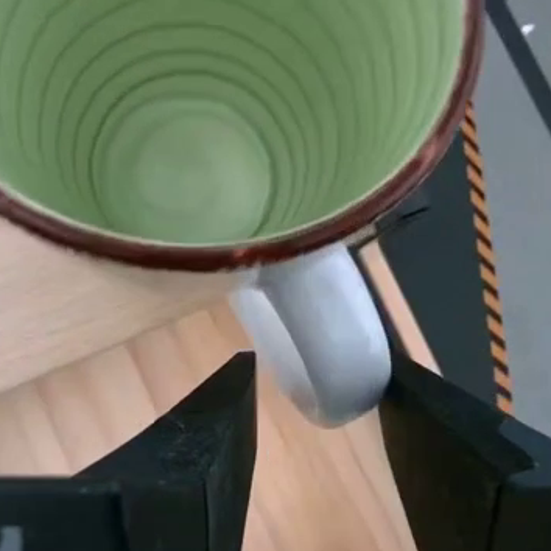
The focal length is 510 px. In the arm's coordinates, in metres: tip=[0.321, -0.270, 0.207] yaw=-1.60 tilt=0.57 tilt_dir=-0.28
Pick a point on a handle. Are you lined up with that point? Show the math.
Handle: pixel (307, 313)
Going straight down, the gripper lands at: (322, 368)
Gap right in the image: about -0.008 m
Gap up in the image: about 0.010 m
Image right, in the arm's axes = (cos(yaw), sin(yaw)) = (cos(-1.60), sin(-1.60)) = (-0.029, -1.000)
Image up, in the arm's axes = (-sin(yaw), cos(yaw)) = (1.000, -0.029)
Move = gap right * image right + gap up * image up = -0.008 * (-0.029, -1.000) + 0.010 * (1.000, -0.029) = (0.010, 0.008) m
Target = tip + move = (0.321, -0.270) + (0.010, 0.008) = (0.331, -0.262) m
Distance to move = sqrt(0.010^2 + 0.008^2) = 0.013 m
Lined up (within 0.02 m)? 0.013 < 0.02, so yes
